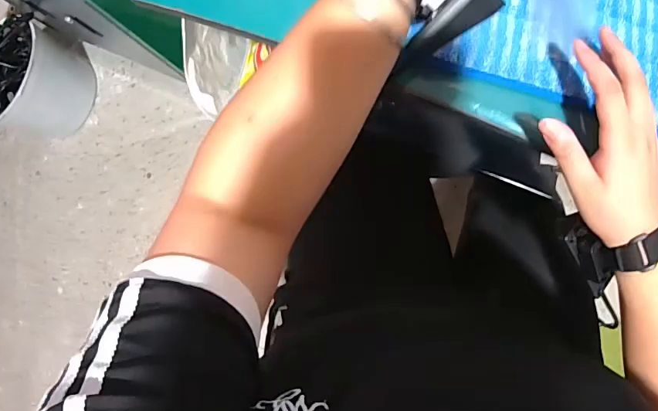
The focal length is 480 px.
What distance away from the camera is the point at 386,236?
56.9 cm

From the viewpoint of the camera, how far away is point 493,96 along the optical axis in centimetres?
33.9

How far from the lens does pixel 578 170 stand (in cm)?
28.0

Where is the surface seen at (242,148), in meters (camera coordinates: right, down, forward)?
(-0.052, -0.034, 0.280)

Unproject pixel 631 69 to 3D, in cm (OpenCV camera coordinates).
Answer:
(19.9, -9.3, 26.1)

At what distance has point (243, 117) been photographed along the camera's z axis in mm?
287

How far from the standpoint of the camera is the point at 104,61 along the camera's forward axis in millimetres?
1254

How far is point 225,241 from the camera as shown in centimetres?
28.2

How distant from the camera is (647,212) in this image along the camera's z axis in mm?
276

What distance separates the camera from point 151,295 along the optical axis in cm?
22.6

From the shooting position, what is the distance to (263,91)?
0.284 metres

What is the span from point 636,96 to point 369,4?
0.186 metres

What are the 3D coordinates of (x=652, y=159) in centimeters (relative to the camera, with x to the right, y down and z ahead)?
(22.0, -3.3, 26.9)
